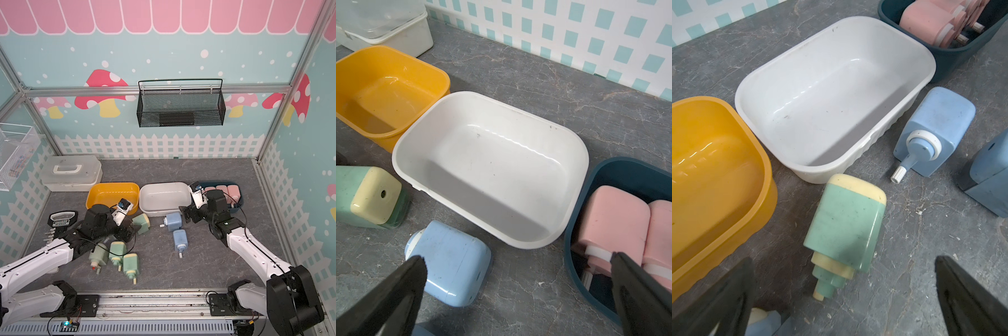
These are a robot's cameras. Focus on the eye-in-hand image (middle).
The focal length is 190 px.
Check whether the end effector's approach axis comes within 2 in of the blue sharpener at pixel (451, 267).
no
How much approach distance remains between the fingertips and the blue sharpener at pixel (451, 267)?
Looks like 1.9 in.
